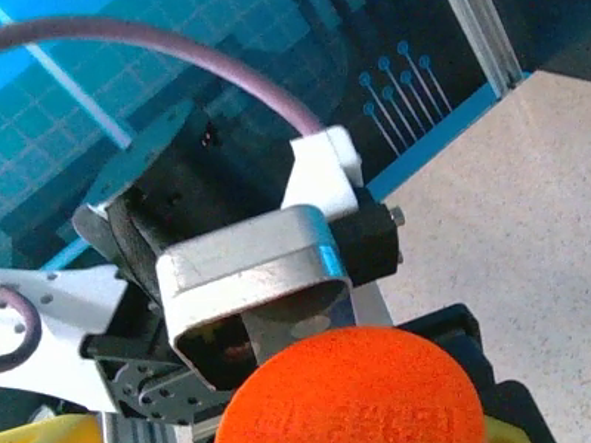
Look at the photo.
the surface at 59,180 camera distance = 75 cm
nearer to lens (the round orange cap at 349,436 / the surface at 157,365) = the round orange cap at 349,436
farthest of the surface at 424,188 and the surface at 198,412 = the surface at 424,188
